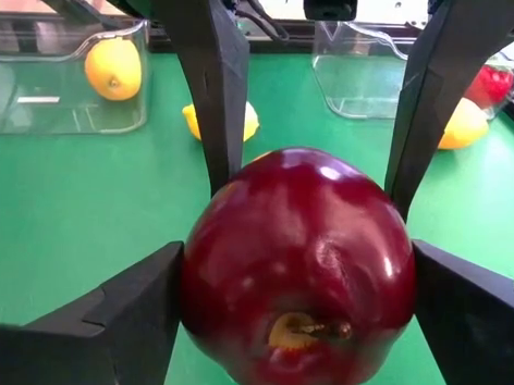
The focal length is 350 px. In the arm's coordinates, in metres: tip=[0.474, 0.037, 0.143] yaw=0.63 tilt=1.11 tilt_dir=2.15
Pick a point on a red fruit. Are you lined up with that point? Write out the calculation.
Red fruit: pixel (297, 294)
Spot straight below the gripper: (304, 255)
Offset right in the image ≈ -0.006 m
Offset up in the image ≈ -0.022 m
Image right, in the arm's axes = (cos(yaw), sin(yaw)) = (cos(0.63), sin(0.63)) = (0.808, 0.589)
Image up, in the arm's axes = (-sin(yaw), cos(yaw)) = (-0.589, 0.808)
Move = offset right * image right + offset up * image up = -0.006 * (0.808, 0.589) + (-0.022) * (-0.589, 0.808) = (0.008, -0.021) m
Target = tip + move = (0.474, 0.037) + (0.008, -0.021) = (0.482, 0.016) m
Length of the move = sqrt(0.008^2 + (-0.021)^2) = 0.022 m
Lined up (within 0.02 m)? 0.022 >= 0.02, so no
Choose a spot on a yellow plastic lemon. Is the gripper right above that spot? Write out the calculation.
Yellow plastic lemon: pixel (113, 61)
Spot straight below the gripper: (304, 255)
Offset right in the image ≈ -0.154 m
Offset up in the image ≈ 0.257 m
Image right, in the arm's axes = (cos(yaw), sin(yaw)) = (cos(0.63), sin(0.63)) = (0.808, 0.589)
Image up, in the arm's axes = (-sin(yaw), cos(yaw)) = (-0.589, 0.808)
Move = offset right * image right + offset up * image up = -0.154 * (0.808, 0.589) + 0.257 * (-0.589, 0.808) = (-0.276, 0.117) m
Target = tip + move = (0.474, 0.037) + (-0.276, 0.117) = (0.198, 0.154) m
Length of the move = sqrt((-0.276)^2 + 0.117^2) = 0.300 m
Lined up (within 0.02 m)? 0.300 >= 0.02, so no
